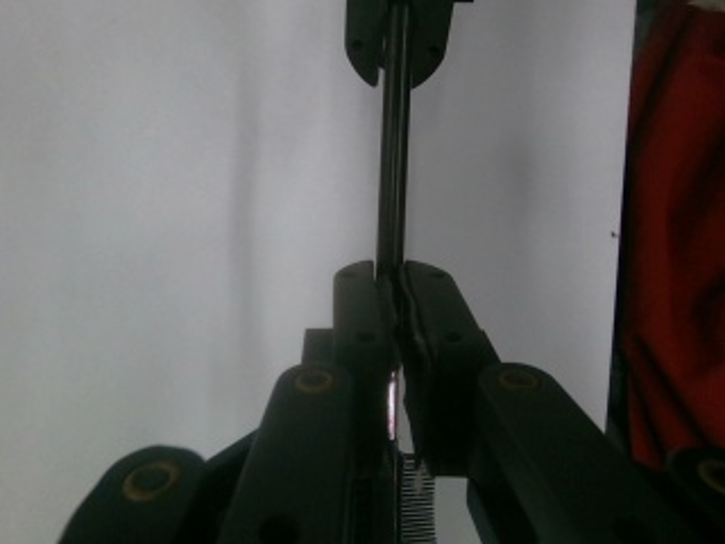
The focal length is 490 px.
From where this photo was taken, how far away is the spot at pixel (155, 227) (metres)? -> Estimated at 0.151 m.
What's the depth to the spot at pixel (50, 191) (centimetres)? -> Approximately 14.7 cm.
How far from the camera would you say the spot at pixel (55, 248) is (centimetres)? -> Maybe 14.6 cm.
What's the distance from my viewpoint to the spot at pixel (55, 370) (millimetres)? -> 143 mm.
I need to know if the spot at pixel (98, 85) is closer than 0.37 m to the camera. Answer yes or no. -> yes
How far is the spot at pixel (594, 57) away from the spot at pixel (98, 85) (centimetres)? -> ~17.2 cm
